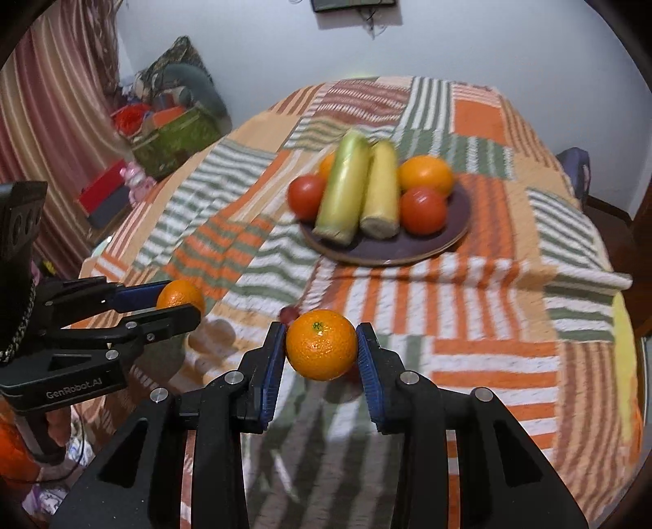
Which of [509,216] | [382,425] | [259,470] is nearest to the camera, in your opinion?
[382,425]

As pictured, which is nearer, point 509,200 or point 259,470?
point 259,470

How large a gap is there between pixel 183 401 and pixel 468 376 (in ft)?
0.538

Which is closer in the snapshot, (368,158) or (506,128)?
(368,158)

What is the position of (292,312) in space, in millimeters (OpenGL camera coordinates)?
(-19, -32, -187)

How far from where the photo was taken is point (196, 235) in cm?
29.4

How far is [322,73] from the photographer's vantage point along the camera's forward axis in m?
1.042

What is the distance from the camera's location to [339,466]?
4.43 inches

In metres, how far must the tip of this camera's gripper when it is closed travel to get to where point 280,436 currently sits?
0.073

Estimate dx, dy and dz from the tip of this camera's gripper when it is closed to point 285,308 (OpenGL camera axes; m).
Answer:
(-0.026, 0.007, -0.061)

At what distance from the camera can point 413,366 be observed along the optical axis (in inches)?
5.92

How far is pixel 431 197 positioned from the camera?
20.8cm

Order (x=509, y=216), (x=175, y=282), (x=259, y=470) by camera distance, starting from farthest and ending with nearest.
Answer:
(x=509, y=216)
(x=175, y=282)
(x=259, y=470)

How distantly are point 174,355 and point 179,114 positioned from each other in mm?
1567

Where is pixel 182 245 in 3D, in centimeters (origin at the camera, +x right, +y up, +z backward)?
(-17.0, 3.1, -28.1)

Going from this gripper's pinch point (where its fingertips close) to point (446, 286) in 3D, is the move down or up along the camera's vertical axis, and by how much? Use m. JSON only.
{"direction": "up", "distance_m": 0.022}

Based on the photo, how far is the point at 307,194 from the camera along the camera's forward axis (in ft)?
0.801

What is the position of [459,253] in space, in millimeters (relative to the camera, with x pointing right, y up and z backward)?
(127, 14, -202)

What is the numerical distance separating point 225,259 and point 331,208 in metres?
0.129

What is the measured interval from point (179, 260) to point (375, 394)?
27.3 cm

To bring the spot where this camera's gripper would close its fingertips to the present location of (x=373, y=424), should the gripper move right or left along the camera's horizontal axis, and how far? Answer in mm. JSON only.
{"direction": "right", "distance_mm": 32}

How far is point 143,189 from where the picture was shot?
78.1 centimetres

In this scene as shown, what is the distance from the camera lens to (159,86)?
1.030 metres

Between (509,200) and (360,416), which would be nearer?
(360,416)

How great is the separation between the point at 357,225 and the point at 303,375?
15.8 centimetres

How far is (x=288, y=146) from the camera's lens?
16.73 inches

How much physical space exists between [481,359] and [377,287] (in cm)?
10.2
